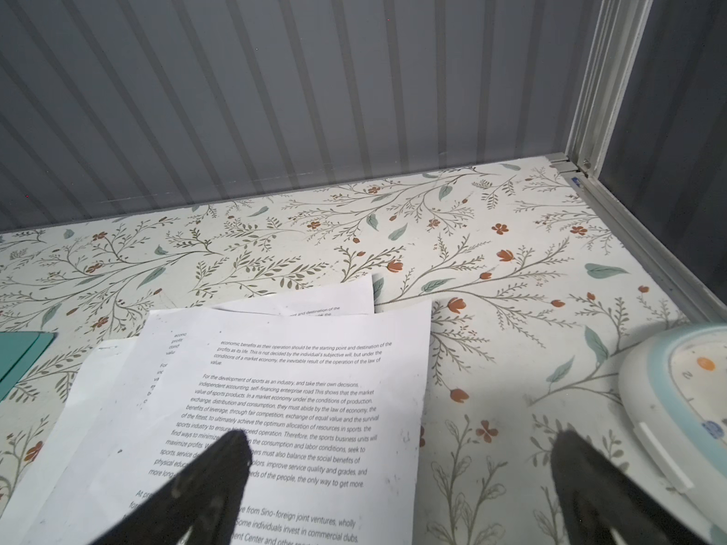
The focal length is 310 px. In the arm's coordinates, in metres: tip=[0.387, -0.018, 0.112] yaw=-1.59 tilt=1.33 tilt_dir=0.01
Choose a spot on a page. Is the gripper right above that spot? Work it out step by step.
Page: pixel (320, 384)
Going straight down, the gripper lands at: (417, 533)
Error right in the image ≈ -0.067 m
Error up in the image ≈ 0.083 m
Image right, in the arm's axes = (cos(yaw), sin(yaw)) = (cos(-1.59), sin(-1.59)) = (-0.019, -1.000)
Image up, in the arm's axes = (-sin(yaw), cos(yaw)) = (1.000, -0.019)
Move = error right × image right + error up × image up = -0.067 × (-0.019, -1.000) + 0.083 × (1.000, -0.019) = (0.084, 0.065) m
Target = tip + move = (0.387, -0.018) + (0.084, 0.065) = (0.471, 0.047) m
Length of the move = √(0.084² + 0.065²) = 0.106 m
Lined up (within 0.02 m)? 0.106 ≥ 0.02, so no
